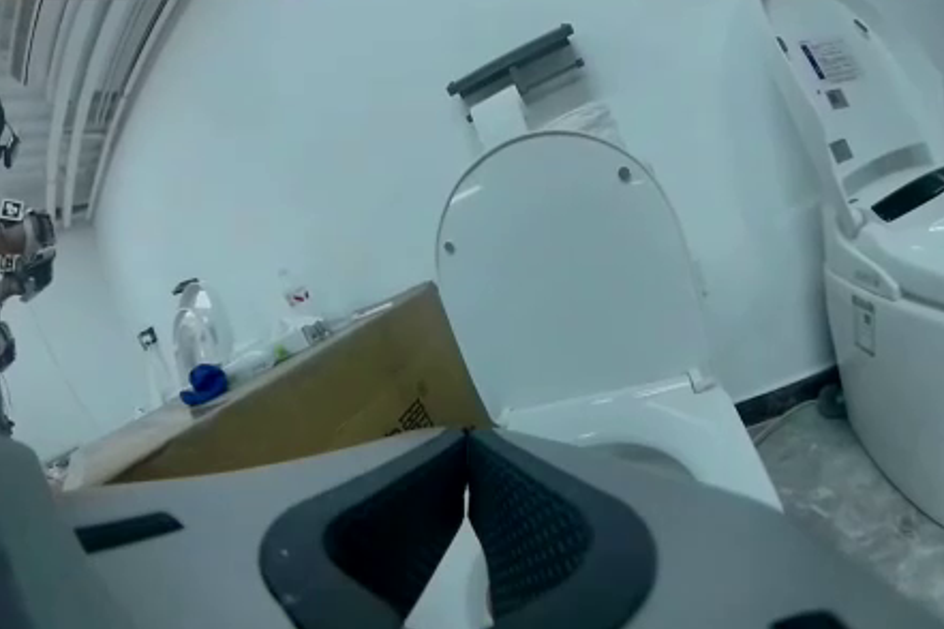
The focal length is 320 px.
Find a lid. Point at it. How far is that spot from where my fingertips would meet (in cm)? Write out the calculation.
Where the fingertips would meet: at (455, 423), depth ≈ 10.7 cm
Lid: at (568, 285), depth ≈ 43.6 cm
Forward = object depth - fingertip depth = 43.6 - 10.7 = 32.9 cm
Right of the fingertips ≈ 13.4 cm
Down from the fingertips ≈ -3.4 cm
Total distance = sqrt(forward^2 + right^2 + down^2) = sqrt(32.9^2 + 13.4^2 + (-3.4)^2) = 35.7 cm
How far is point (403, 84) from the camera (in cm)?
76.8
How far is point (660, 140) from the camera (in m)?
0.616
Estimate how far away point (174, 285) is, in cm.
148.4
